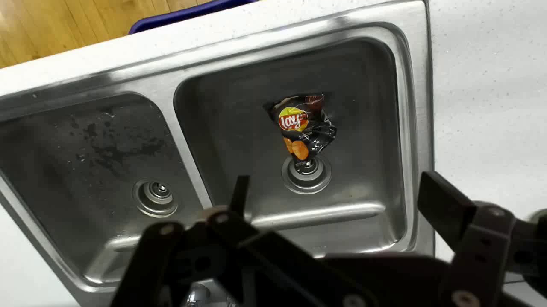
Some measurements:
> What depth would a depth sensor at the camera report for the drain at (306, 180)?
Around 731 mm
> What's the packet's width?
Around 97 mm
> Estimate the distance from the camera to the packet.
Around 607 mm
